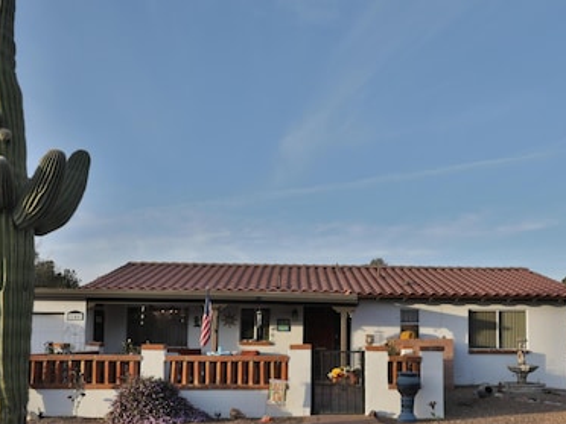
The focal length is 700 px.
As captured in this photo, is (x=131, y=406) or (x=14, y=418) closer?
(x=14, y=418)

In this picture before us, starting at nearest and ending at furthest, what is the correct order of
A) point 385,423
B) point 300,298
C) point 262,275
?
1. point 385,423
2. point 300,298
3. point 262,275

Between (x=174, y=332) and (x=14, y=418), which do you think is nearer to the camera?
(x=14, y=418)

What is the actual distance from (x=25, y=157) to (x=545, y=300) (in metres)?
15.3

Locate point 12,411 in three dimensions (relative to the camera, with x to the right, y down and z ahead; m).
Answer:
(-4.06, 3.00, 10.58)

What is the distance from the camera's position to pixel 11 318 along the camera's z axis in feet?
34.6

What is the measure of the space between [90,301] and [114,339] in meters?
1.85

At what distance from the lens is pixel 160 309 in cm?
2152

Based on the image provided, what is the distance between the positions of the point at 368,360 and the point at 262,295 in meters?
5.71

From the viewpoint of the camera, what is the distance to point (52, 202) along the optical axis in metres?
10.8

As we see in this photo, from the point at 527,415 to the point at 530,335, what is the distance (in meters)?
6.68

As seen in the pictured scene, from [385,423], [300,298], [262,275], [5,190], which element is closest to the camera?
[5,190]

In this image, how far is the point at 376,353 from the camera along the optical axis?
1417 centimetres

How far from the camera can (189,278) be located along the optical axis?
22770 millimetres

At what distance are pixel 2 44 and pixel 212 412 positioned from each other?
25.5 ft

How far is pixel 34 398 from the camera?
14103 mm

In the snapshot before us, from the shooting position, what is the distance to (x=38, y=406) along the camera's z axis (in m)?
14.1

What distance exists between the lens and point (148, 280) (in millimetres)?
22085

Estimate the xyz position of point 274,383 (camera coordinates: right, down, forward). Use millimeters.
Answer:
(-165, 3428, 13864)

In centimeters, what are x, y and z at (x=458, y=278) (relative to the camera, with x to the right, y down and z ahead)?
(589, 225, 2323)

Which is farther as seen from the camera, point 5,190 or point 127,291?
point 127,291

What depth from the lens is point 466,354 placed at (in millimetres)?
20001

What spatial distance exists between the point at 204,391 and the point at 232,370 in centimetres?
68
